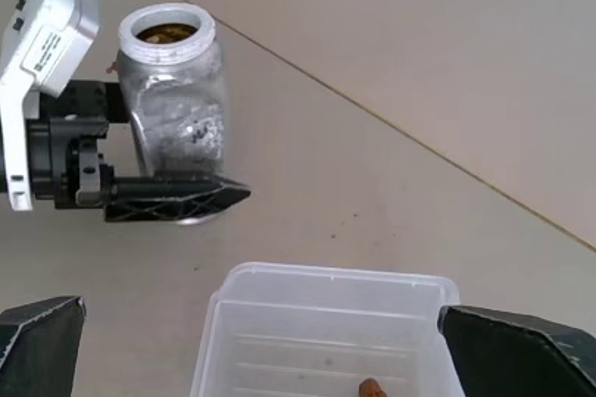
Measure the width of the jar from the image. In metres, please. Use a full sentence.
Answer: Width-wise, the jar comes in at 0.051 meters.
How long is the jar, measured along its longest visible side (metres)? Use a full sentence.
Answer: The longest visible dimension of the jar is 0.081 meters.
